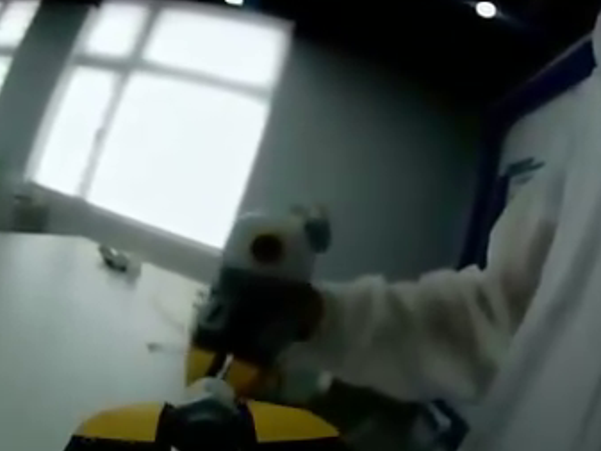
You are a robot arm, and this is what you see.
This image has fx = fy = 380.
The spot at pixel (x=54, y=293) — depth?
Approx. 89.4 centimeters
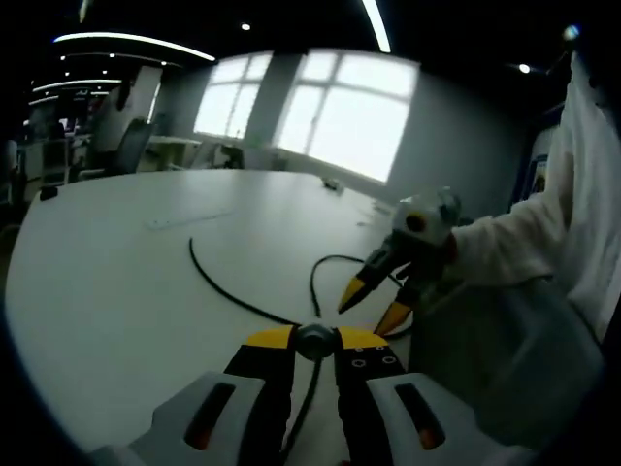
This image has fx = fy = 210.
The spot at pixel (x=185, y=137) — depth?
Approx. 349.7 centimeters
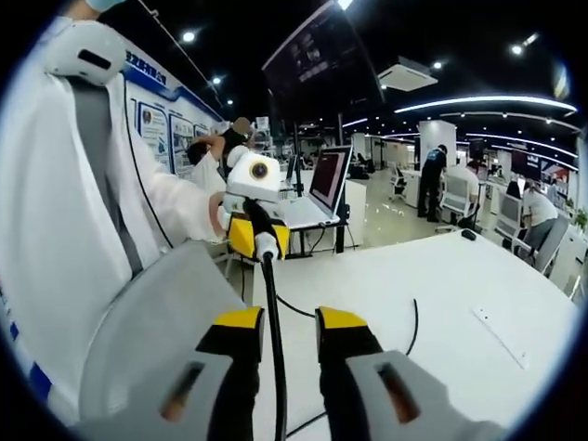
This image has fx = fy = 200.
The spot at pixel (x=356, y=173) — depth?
Approx. 533.4 centimeters
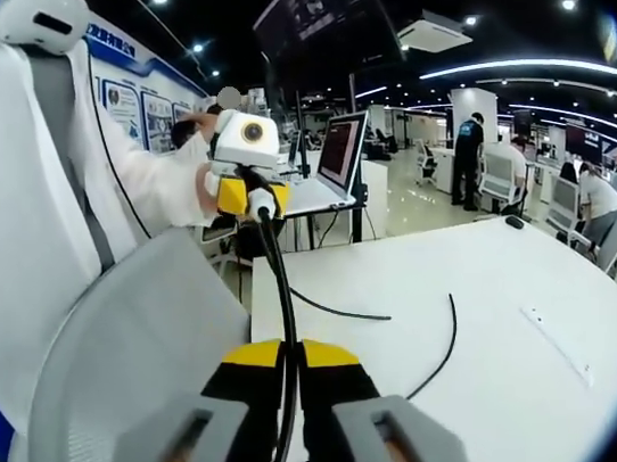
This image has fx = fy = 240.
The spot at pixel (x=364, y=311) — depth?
Approx. 45.3 centimeters
